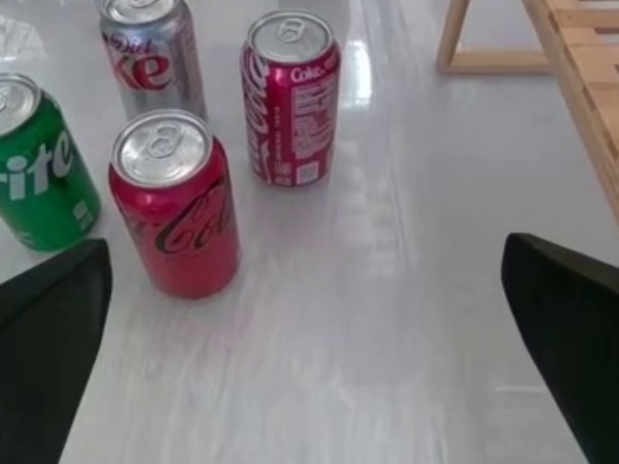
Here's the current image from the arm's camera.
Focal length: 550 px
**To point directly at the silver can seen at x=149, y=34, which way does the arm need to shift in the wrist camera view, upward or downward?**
Up

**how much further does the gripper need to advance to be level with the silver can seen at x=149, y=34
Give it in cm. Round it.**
Around 28 cm

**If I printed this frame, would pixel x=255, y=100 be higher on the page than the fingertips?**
Yes

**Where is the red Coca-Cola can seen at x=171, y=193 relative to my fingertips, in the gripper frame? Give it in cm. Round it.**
Left by 5 cm, down by 5 cm, forward by 16 cm

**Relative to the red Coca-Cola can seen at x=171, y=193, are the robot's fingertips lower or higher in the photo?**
Lower

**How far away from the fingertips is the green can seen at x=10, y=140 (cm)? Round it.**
Around 25 cm

